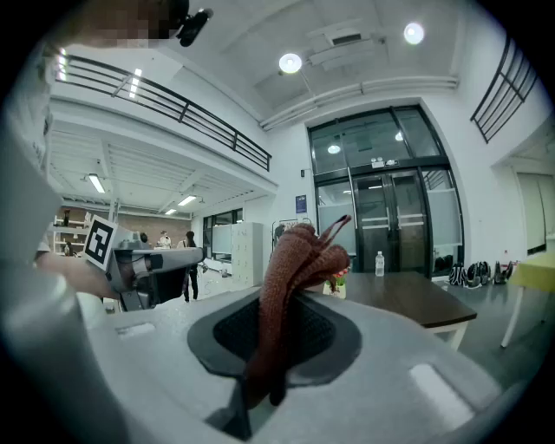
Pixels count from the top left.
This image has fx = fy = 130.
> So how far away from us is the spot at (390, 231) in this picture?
~2267 mm
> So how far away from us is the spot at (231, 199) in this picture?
~4555 mm
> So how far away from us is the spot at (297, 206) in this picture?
~3184 mm
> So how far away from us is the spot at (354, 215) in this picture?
~2695 mm
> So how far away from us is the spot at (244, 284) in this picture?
~3429 mm
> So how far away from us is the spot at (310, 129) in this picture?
~3483 mm
